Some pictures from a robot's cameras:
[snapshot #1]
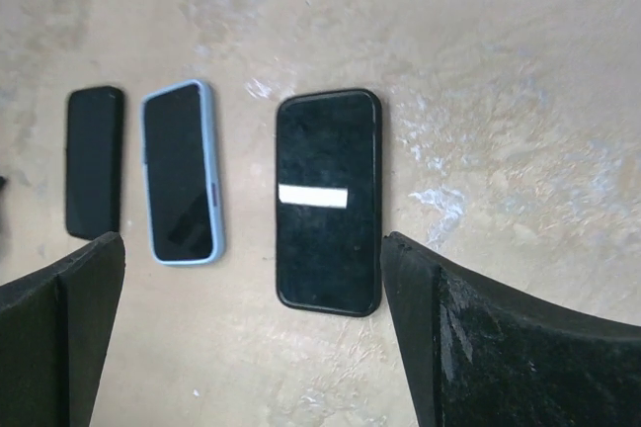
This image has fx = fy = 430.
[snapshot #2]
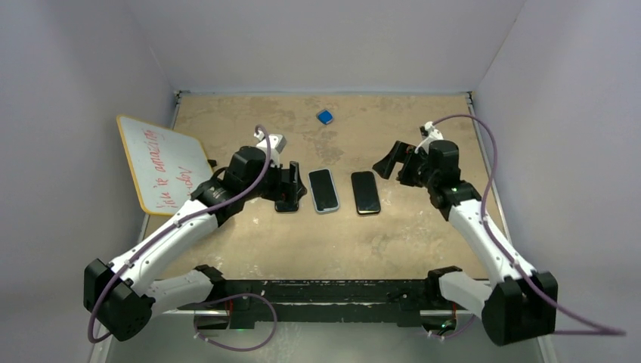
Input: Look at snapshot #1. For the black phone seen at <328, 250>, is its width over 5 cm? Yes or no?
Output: Yes
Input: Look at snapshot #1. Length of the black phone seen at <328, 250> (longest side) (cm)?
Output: 15.0 cm
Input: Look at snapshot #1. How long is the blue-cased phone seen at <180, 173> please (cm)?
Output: 15.3 cm
